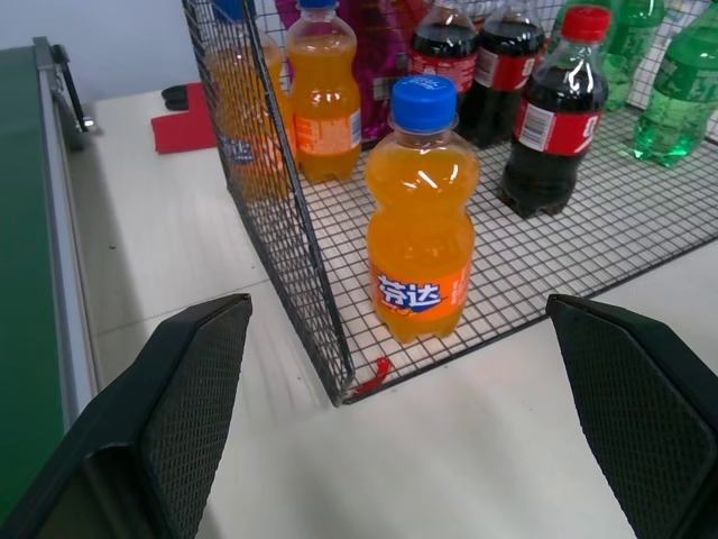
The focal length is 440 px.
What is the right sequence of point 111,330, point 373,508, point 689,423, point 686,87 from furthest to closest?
point 686,87, point 111,330, point 373,508, point 689,423

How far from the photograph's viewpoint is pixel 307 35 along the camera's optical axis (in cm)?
35.1

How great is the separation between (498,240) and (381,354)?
15.4 centimetres

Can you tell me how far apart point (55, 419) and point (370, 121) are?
387 mm

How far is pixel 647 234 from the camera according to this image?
38.1cm

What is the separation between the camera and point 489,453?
9.79 inches

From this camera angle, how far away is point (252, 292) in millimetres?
338

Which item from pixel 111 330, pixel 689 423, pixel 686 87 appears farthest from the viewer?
pixel 686 87

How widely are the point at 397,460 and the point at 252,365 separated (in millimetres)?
110

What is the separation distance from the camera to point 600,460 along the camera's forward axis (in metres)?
0.081

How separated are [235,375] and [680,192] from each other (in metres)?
0.482

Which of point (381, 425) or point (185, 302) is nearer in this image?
point (381, 425)

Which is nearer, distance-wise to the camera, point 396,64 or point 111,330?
point 111,330

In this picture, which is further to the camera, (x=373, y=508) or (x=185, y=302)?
(x=185, y=302)

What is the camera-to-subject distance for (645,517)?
0.068 meters

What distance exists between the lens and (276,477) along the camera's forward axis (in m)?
0.240

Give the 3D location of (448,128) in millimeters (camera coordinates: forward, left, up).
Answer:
(217, -43, 69)

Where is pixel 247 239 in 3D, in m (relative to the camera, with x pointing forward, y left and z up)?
(0.381, 0.096, 0.026)

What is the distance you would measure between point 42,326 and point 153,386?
0.666 ft

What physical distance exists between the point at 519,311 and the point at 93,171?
1.425ft

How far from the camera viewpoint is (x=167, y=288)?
0.343 meters

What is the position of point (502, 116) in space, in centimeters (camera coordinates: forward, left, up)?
(44.7, -14.4, 15.6)

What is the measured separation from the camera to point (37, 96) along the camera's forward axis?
0.422 m
